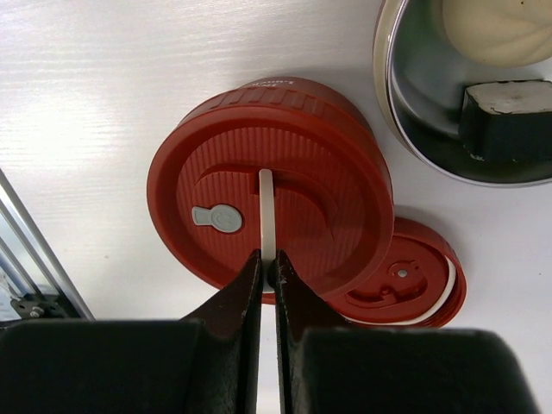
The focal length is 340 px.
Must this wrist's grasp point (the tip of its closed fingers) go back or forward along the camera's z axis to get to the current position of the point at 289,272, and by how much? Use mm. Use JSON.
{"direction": "back", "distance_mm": 36}

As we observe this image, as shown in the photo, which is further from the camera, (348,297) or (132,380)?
(348,297)

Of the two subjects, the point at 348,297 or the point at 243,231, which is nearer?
the point at 243,231

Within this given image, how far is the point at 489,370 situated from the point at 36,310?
461 mm

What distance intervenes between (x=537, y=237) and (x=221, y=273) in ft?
0.68

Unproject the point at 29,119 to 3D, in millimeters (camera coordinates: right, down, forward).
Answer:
(-176, -65, 239)

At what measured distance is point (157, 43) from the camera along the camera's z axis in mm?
194

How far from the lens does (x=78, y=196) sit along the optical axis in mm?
274

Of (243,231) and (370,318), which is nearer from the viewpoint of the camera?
(243,231)

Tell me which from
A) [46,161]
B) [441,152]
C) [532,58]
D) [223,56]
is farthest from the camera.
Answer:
[46,161]

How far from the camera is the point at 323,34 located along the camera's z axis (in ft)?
0.58

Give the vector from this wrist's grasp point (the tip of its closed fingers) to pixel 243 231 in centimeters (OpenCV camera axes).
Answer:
(-1.2, -1.0, 1.3)

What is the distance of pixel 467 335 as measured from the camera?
0.03 metres

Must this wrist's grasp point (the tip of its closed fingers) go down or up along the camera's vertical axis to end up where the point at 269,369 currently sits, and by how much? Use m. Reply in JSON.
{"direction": "down", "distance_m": 0.035}

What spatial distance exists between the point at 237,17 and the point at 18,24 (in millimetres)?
137

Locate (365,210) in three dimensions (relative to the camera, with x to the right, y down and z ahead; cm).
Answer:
(3.7, 0.0, 14.1)

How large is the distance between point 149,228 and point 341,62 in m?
0.20

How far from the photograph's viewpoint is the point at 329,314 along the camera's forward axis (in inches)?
3.20

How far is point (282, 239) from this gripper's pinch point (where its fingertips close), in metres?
0.01

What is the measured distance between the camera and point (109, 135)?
0.24m

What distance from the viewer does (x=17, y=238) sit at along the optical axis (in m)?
0.32

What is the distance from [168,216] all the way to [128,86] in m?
0.10

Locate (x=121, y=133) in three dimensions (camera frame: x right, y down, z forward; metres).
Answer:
(-0.107, -0.053, 0.233)

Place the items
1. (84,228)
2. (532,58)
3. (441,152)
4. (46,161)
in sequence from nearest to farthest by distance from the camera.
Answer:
(532,58)
(441,152)
(46,161)
(84,228)

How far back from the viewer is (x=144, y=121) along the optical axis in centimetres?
22.4

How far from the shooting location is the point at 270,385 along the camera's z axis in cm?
38.9

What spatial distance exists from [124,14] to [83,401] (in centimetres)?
21.4
